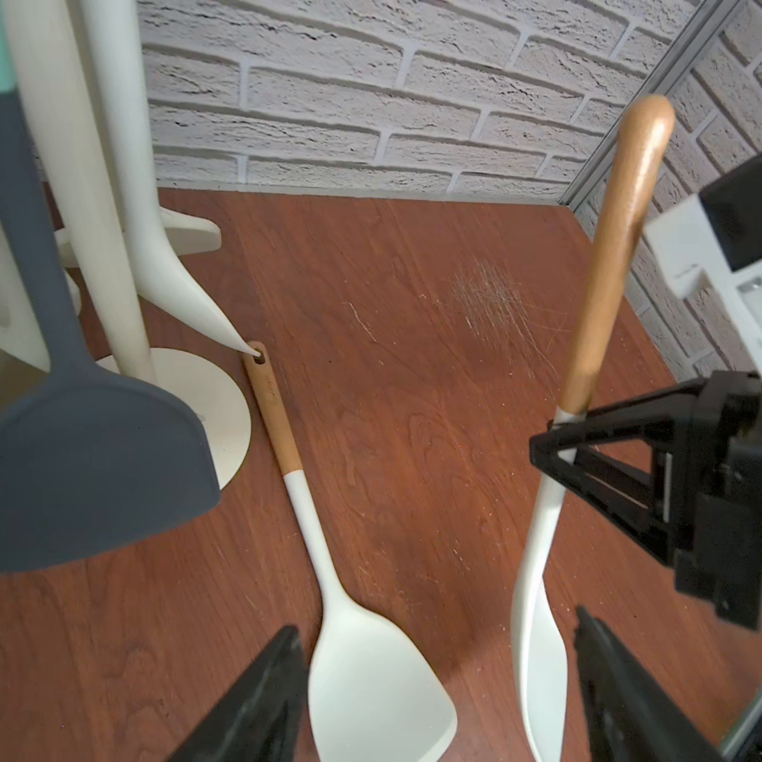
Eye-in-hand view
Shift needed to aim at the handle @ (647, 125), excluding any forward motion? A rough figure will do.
Just 0.08 m to the right and 0.10 m up.
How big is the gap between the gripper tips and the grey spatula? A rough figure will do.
I'd put it at 0.19 m.
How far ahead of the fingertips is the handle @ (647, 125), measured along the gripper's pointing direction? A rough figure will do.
Roughly 0.12 m.
